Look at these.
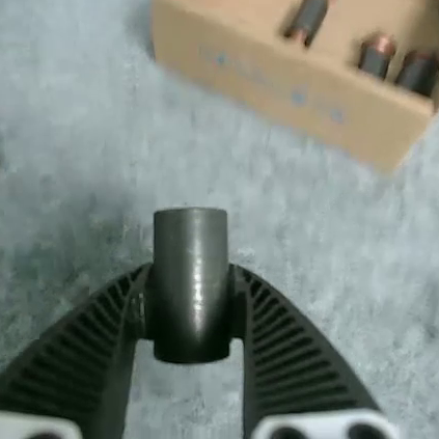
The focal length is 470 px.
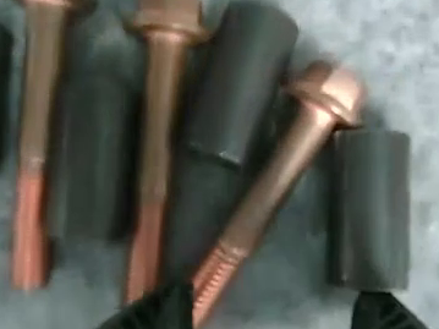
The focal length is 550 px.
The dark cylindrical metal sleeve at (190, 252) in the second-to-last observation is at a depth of 4.4 inches.
